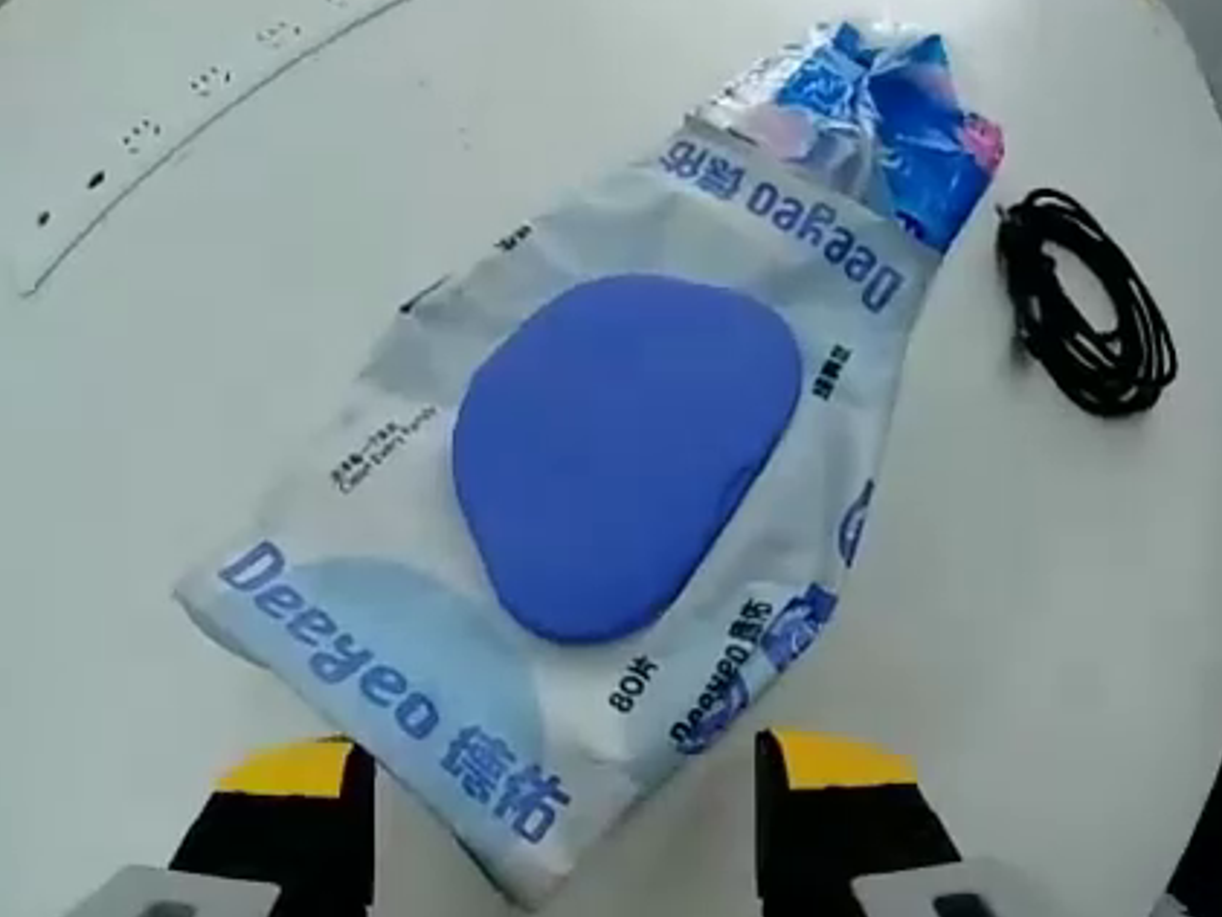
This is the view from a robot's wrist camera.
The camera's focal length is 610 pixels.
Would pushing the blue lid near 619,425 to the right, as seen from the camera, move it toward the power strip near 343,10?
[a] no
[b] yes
[a]
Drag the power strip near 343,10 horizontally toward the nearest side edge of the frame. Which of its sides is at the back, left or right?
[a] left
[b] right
[b]
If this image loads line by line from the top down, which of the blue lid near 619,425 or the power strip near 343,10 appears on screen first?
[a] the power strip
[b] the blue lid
[a]
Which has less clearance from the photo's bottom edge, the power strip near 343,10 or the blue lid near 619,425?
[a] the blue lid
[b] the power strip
[a]
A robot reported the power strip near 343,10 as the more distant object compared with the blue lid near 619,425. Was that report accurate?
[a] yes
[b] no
[a]
